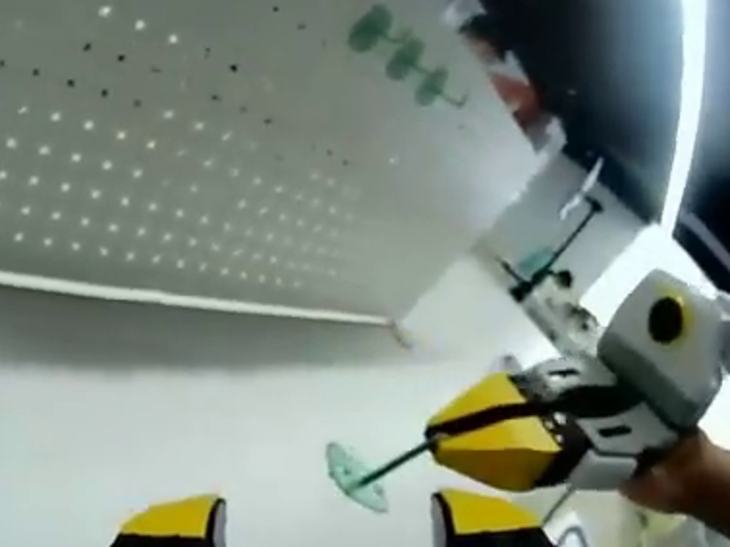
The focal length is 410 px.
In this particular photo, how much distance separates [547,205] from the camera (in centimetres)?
486.3

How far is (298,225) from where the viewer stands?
1.351 ft

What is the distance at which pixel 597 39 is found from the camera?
2544mm

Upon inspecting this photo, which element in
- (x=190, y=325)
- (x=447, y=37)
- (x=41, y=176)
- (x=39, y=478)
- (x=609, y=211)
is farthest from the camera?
(x=609, y=211)

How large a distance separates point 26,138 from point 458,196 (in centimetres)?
49.5

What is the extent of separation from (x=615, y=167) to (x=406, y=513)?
5.146 metres

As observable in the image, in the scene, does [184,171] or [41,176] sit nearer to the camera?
[41,176]

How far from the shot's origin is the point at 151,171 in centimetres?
27.5

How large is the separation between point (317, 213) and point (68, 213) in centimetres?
24.1

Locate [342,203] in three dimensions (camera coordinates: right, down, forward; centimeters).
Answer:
(-2.3, -7.3, 42.6)

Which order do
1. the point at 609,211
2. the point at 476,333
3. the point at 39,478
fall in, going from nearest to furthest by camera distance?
1. the point at 39,478
2. the point at 476,333
3. the point at 609,211

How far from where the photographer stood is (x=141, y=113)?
239mm

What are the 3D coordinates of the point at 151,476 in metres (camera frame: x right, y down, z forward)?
(-0.144, 0.138, 0.228)

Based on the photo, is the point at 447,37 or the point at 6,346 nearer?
the point at 6,346

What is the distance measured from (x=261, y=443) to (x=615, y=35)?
11.552 ft

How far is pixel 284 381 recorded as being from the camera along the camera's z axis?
41.0cm

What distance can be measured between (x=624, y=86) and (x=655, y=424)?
3854mm

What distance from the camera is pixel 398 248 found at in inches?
21.71

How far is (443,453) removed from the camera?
0.451ft

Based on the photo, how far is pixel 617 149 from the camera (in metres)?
3.851

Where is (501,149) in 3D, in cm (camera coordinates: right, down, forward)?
(18.8, -17.0, 52.3)

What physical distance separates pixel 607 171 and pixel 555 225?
3.410 ft

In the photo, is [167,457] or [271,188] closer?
[167,457]
